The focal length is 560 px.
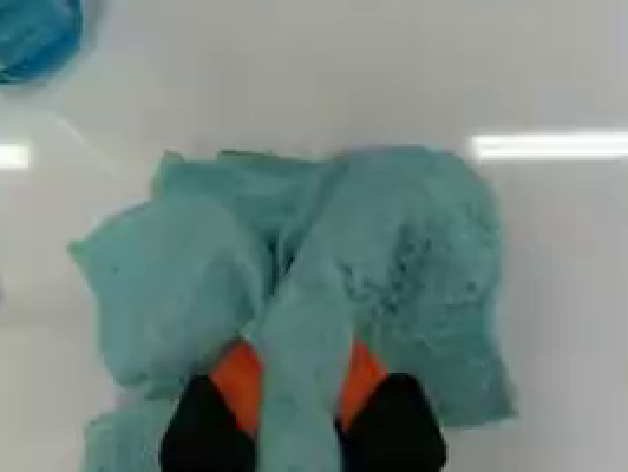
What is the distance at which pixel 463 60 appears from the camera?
28.1cm

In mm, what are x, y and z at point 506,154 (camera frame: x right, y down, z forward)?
(90, -38, 271)

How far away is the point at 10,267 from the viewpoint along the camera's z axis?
0.255 meters

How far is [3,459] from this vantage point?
236mm

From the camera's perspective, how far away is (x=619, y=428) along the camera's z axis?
244 millimetres

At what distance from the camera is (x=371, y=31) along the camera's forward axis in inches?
11.16

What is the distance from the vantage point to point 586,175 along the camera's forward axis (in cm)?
26.9

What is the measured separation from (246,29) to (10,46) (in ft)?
0.351

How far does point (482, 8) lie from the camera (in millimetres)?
287

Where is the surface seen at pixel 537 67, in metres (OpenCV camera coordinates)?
(0.107, -0.081, 0.281)

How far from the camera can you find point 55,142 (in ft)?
0.880

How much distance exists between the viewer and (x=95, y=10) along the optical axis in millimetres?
284

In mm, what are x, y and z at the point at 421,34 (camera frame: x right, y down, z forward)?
(52, -98, 284)
